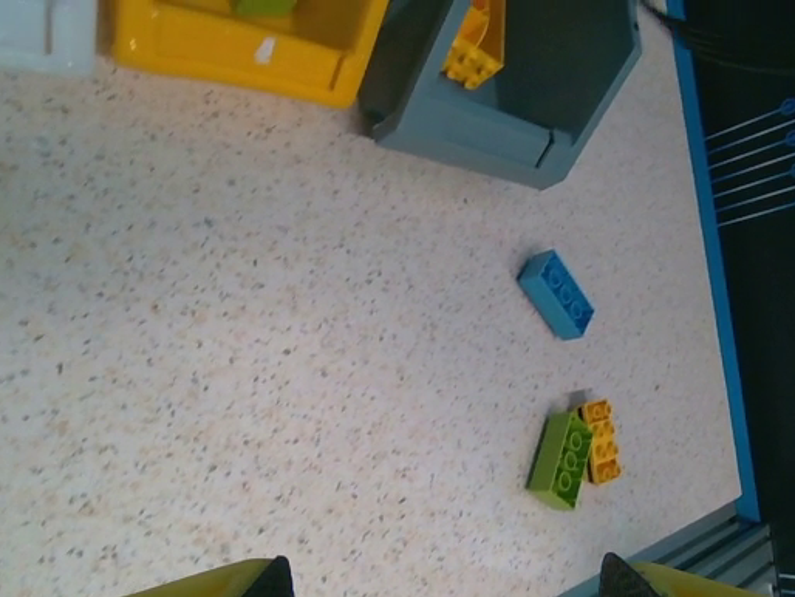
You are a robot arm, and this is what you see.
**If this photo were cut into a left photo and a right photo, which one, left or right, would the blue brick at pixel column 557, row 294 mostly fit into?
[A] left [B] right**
B

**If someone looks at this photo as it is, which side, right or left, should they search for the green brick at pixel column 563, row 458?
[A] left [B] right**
B

